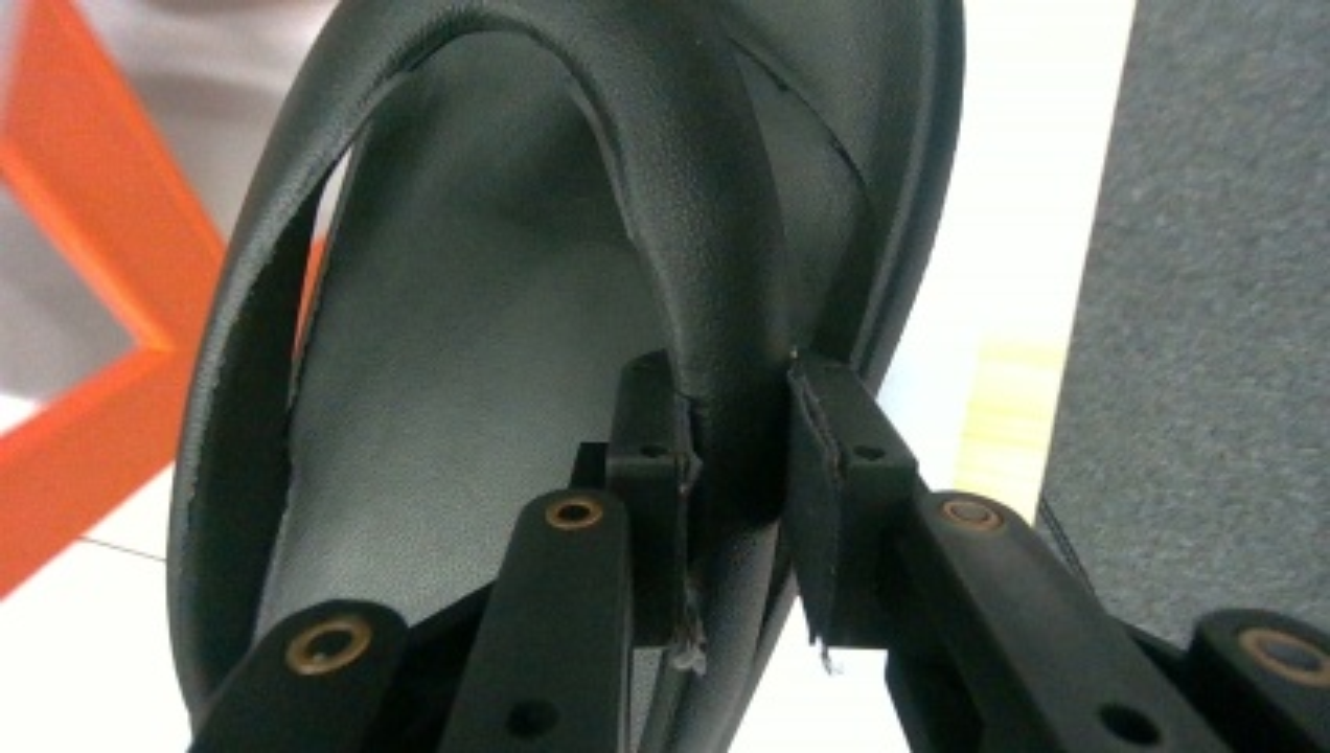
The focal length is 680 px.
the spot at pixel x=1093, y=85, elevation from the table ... 0 mm
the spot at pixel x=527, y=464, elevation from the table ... 105 mm
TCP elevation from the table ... 152 mm
